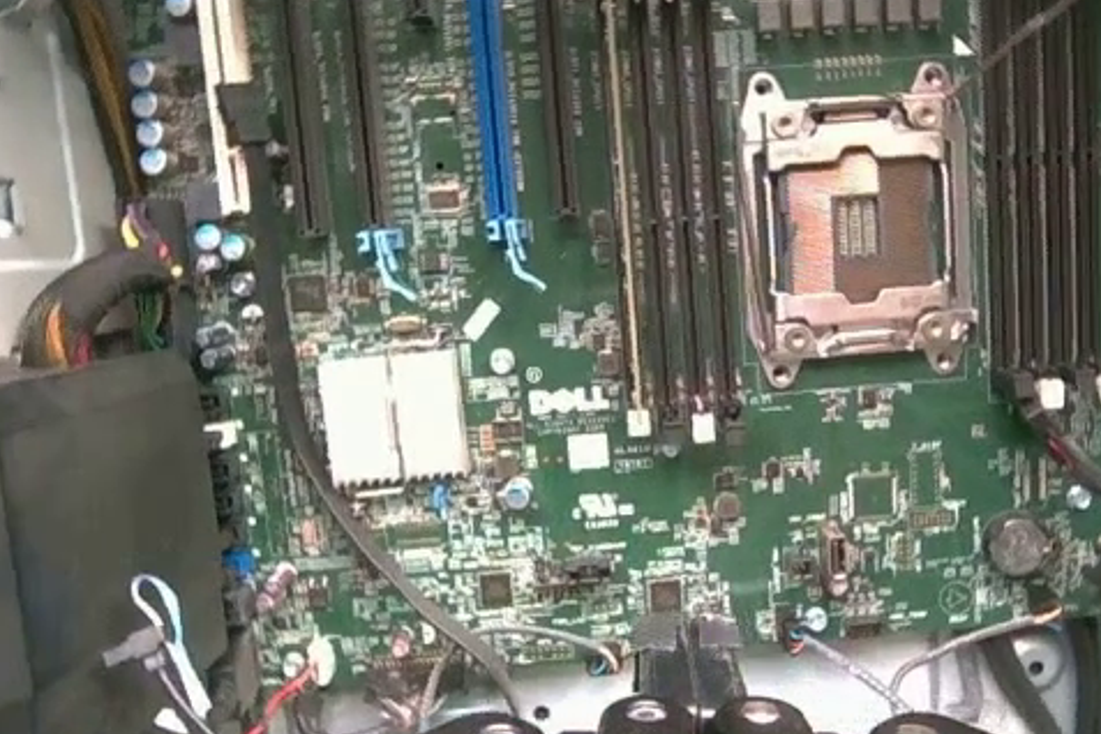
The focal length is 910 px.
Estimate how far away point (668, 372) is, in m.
0.301
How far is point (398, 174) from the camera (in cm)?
29.7
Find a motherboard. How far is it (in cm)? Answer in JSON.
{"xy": [695, 111], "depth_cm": 29.6}
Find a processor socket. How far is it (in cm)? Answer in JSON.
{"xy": [855, 192], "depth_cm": 29.9}
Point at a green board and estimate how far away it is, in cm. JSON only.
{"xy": [880, 451], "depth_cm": 31.3}
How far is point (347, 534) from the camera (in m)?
0.298
